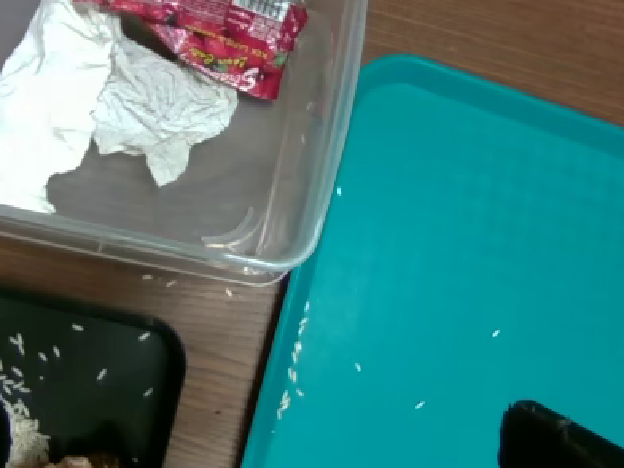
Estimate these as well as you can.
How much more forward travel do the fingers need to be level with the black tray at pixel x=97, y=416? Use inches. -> 6.1 inches
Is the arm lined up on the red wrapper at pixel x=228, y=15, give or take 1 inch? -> No
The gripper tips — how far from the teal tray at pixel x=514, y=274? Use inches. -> 12.3 inches
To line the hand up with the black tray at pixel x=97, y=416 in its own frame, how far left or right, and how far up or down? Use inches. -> 3.6 inches left, then 6.1 inches down
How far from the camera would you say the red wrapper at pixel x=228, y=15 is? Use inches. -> 12.4 inches
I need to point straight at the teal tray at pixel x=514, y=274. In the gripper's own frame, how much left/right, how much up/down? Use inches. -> 7.0 inches right, then 4.2 inches down
